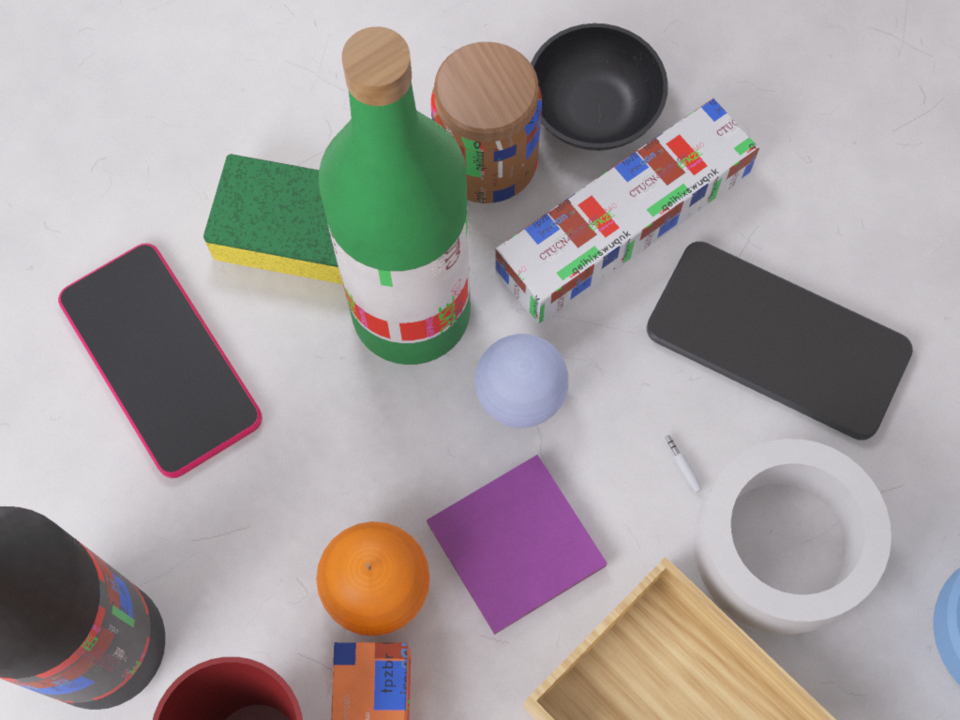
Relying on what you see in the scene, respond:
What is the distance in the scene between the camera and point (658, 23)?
974 mm

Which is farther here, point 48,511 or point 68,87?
point 68,87

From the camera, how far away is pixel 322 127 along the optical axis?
949 mm

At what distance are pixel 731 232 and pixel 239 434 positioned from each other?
1.113ft

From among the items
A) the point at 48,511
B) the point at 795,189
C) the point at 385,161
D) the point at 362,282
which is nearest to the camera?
the point at 385,161

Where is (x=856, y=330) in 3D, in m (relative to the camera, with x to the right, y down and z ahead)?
(0.235, -0.018, 0.890)

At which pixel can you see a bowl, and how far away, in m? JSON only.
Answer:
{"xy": [599, 86], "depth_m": 0.953}

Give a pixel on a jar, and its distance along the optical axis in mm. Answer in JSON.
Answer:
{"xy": [490, 117], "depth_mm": 841}

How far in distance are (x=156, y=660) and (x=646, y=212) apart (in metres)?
0.398

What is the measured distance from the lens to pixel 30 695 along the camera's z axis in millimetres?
827

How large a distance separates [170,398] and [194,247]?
0.348ft

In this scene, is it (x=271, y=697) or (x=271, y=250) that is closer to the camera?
(x=271, y=697)

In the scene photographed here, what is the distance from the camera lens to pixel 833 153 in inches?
37.03

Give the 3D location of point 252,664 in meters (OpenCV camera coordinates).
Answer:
(-0.117, 0.157, 0.733)

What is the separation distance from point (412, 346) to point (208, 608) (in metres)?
0.197

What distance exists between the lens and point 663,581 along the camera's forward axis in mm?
844

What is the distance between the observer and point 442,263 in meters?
0.765

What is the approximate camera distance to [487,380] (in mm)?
840

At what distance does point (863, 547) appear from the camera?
0.804 meters
